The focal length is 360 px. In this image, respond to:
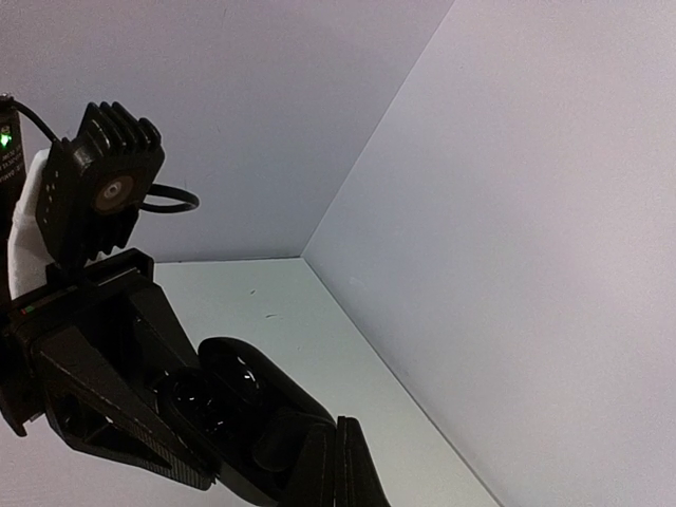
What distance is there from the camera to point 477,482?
558 mm

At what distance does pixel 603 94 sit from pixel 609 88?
17 mm

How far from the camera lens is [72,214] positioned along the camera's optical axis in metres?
0.091

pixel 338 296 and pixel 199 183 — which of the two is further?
pixel 338 296

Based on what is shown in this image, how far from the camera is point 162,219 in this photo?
1.911ft

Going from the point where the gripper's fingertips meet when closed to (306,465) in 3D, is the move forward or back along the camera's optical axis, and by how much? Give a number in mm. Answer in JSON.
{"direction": "back", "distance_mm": 22}

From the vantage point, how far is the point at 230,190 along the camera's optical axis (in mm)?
637

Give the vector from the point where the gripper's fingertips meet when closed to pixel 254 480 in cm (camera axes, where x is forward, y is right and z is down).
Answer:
(1.1, -2.5, 2.4)

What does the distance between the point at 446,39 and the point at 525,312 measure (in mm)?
540

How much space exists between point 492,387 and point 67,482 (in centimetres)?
66.2

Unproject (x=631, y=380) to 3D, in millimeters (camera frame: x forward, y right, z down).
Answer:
(414, 476, 200)

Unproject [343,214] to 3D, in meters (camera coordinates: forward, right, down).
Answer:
(0.816, 0.030, -0.088)

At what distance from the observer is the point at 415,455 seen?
21.88 inches

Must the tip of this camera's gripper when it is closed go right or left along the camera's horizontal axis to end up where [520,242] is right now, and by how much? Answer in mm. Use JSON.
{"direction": "right", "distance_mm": 318}

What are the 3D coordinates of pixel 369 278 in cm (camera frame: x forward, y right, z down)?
(77.1, 8.2, 5.1)

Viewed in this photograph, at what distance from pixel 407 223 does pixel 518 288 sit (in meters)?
0.252

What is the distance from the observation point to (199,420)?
0.110m

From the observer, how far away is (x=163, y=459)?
11.0 centimetres

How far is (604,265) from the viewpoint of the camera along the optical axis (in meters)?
0.454

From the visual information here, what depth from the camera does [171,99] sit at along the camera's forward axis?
17.74 inches

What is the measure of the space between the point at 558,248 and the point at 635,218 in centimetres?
14.1

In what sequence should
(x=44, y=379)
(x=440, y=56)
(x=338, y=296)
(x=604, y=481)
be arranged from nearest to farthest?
1. (x=44, y=379)
2. (x=604, y=481)
3. (x=440, y=56)
4. (x=338, y=296)

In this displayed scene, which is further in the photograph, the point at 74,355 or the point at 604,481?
the point at 604,481

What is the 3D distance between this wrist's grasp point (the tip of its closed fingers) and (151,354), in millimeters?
87

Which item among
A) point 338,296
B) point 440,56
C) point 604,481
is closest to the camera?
point 604,481

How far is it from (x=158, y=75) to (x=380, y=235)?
1.694 feet

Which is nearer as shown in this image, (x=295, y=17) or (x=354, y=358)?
(x=295, y=17)
